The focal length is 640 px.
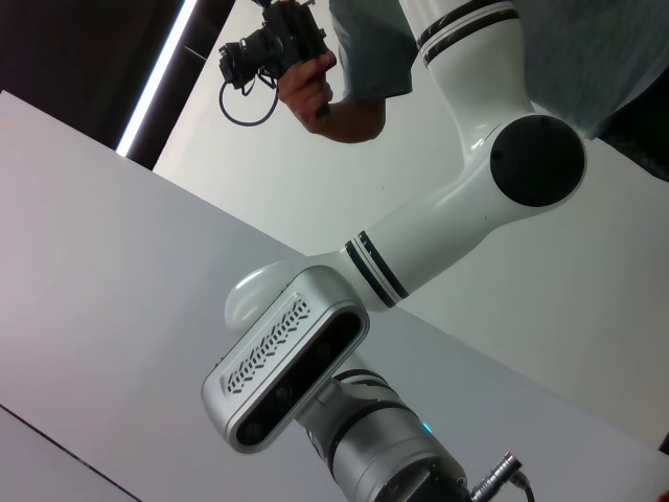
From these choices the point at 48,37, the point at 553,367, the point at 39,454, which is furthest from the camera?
the point at 48,37

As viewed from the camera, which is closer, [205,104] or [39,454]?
[39,454]

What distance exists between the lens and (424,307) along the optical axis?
73.23 inches

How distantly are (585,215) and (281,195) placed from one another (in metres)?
0.90

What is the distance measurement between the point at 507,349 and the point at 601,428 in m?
0.96

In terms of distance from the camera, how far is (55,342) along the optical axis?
0.95 meters

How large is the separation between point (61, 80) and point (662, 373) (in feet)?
8.95

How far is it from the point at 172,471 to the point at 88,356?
0.21 m

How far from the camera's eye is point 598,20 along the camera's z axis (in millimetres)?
739

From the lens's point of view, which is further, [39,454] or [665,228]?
[665,228]

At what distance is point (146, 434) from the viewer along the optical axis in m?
0.91

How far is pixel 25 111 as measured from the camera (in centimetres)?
105.9

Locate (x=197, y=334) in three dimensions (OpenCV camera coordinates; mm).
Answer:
(-192, 118, 938)

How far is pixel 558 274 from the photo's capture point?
182.8 centimetres

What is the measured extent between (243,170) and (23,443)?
4.080ft

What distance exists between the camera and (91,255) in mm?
982

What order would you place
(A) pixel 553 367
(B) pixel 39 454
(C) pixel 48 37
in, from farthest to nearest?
(C) pixel 48 37 > (A) pixel 553 367 > (B) pixel 39 454

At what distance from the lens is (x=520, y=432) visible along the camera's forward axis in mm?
873

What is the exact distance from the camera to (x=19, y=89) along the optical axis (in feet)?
9.52

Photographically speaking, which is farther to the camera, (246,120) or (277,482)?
(246,120)

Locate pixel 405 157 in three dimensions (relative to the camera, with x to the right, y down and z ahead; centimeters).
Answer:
(23.7, -29.5, 195.0)

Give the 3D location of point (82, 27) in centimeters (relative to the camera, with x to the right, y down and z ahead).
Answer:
(-114.0, -105.2, 299.0)

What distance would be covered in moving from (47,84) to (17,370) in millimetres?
2389
